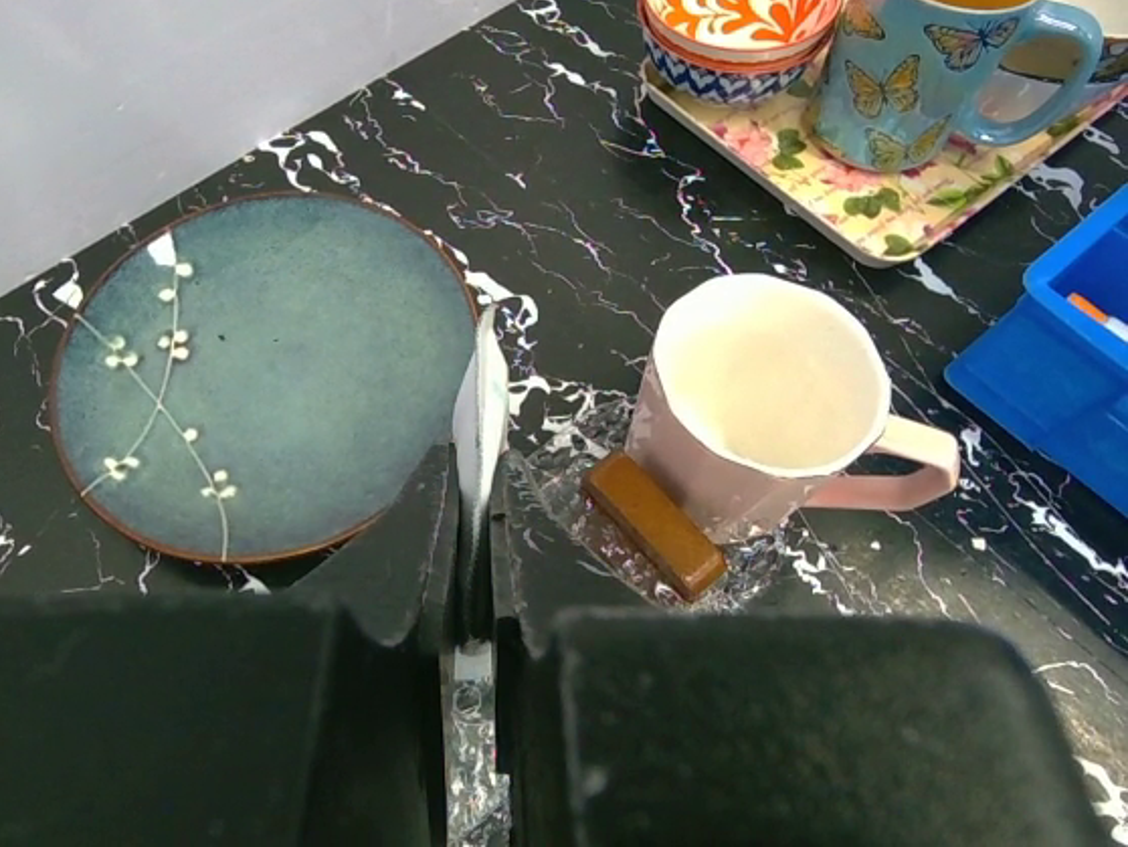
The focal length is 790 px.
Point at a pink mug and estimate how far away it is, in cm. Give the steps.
Location: (767, 381)
Edges: (681, 504), (873, 347)
Apparent size = sqrt((873 - 681)^2 + (504 - 347)^2) = 248 px
Real size: about 9.0 cm
Depth = focal length * real size / apparent size = 790 * 9.0 / 248 = 28.7 cm
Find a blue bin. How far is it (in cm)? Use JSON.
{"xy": [1044, 372], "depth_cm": 35.5}
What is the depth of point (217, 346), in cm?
41.4
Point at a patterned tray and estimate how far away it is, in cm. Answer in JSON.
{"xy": [888, 219], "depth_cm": 46.2}
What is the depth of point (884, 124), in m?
0.44
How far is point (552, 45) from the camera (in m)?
0.55
